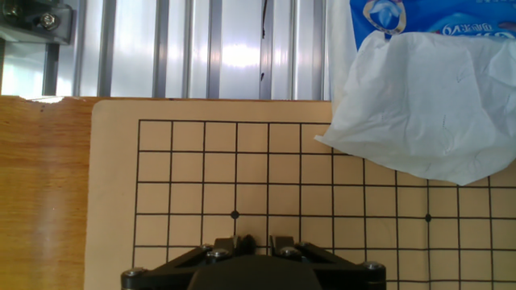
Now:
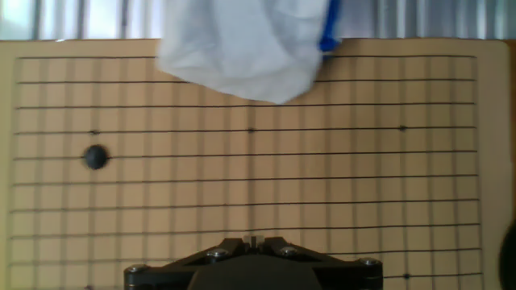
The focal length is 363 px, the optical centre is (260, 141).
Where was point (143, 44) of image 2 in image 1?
[292, 106]
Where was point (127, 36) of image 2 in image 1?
[271, 95]
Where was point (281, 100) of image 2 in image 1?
[469, 180]
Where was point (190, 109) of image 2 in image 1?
[350, 187]
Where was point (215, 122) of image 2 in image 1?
[381, 206]
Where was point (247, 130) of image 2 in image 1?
[423, 218]
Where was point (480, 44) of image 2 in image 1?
out of view
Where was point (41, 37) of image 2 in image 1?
[167, 94]
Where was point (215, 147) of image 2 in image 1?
[382, 238]
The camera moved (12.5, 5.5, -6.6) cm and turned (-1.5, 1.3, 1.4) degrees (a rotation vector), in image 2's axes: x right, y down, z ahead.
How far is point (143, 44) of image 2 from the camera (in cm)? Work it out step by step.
Same point in image 1: (292, 106)
Lens distortion: small
Without the rotation = (292, 106) rotated by (1.5, -1.3, -1.4) degrees = (283, 96)
Shift in x = 283 - 143 = 140 px
Pixels from centre = 283 - 260 = 23 px
Depth = (focal length * move right - pixels from centre * move ahead) / shift = (363 * 12.5 - 23 * (-6.6)) / 140 = (4537.5 - (-151.8)) / 140 = 4689.3 / 140 = 33.5 cm
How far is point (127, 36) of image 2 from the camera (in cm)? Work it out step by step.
Same point in image 1: (271, 95)
Lens distortion: small
Without the rotation = (271, 95) rotated by (1.5, -1.3, -1.4) degrees = (262, 85)
Shift in x = 262 - 127 = 135 px
Pixels from centre = 262 - 260 = 2 px
Depth = (focal length * move right - pixels from centre * move ahead) / shift = (363 * 12.5 - 2 * (-6.6)) / 135 = (4537.5 - (-13.2)) / 135 = 4550.7 / 135 = 33.7 cm
